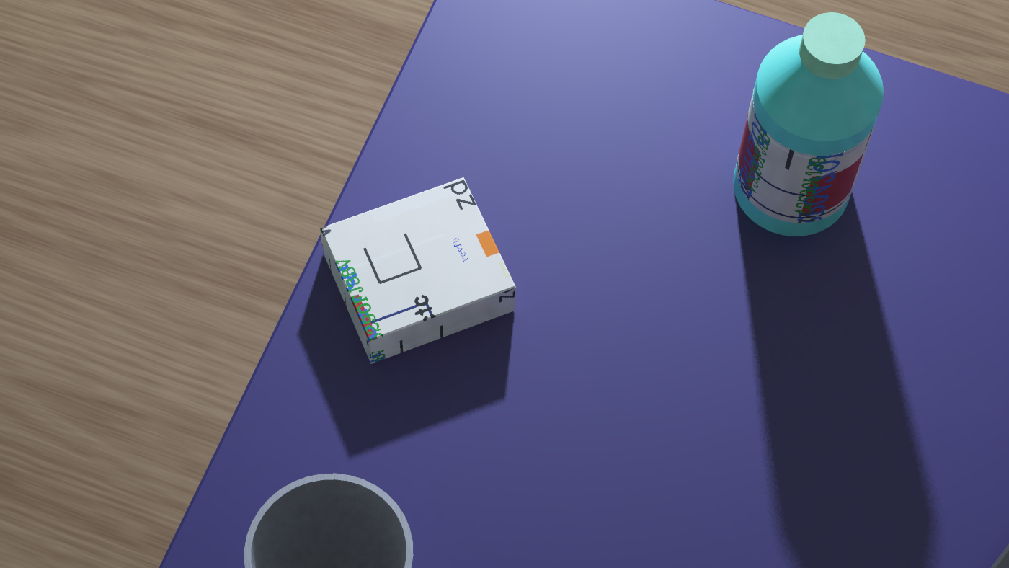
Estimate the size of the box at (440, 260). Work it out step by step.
Real size ≈ 8.4 cm
Edges: (342, 297), (493, 241)
Size in pixels = sqrt((493 - 342)^2 + (297 - 241)^2) = 161 px
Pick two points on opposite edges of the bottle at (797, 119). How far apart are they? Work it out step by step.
Real size ≈ 6.2 cm
Edges: (750, 104), (868, 143)
Size in pixels = sqrt((868 - 750)^2 + (143 - 104)^2) = 124 px
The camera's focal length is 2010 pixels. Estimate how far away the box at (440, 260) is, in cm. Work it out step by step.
Distance from the camera = focal length * real size / size in pixels = 2010 * 8.4 / 161 = 104.9 cm
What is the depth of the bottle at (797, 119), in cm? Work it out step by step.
Distance from the camera = focal length * real size / size in pixels = 2010 * 6.2 / 124 = 100.5 cm
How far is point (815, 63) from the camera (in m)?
0.971
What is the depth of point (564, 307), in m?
1.062
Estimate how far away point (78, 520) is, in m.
1.653
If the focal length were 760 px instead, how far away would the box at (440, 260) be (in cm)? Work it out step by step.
Distance from the camera = focal length * real size / size in pixels = 760 * 8.4 / 161 = 39.7 cm
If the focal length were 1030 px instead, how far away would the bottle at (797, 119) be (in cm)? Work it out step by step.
Distance from the camera = focal length * real size / size in pixels = 1030 * 6.2 / 124 = 51.5 cm
